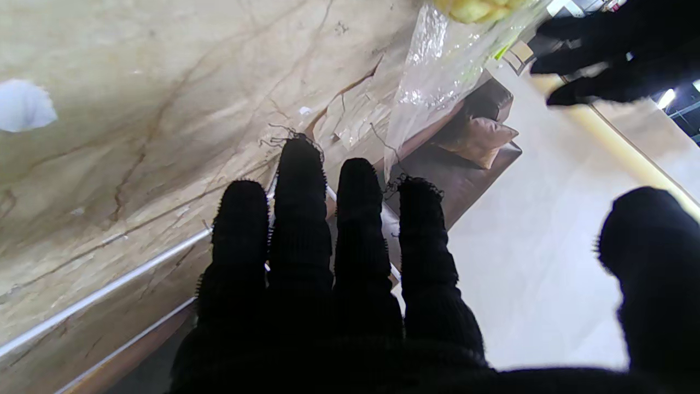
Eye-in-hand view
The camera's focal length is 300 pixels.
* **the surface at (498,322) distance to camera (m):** 0.56
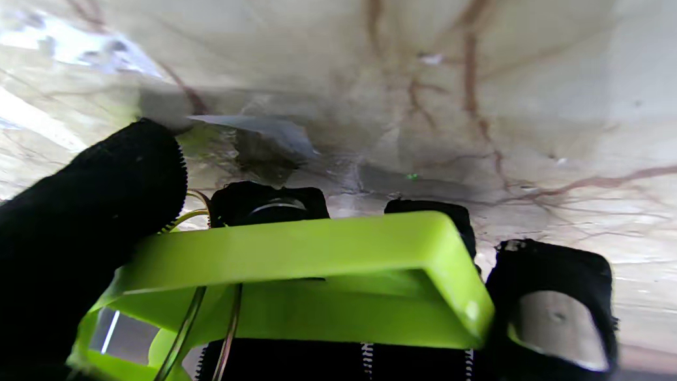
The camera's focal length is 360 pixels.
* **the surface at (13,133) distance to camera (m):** 0.12
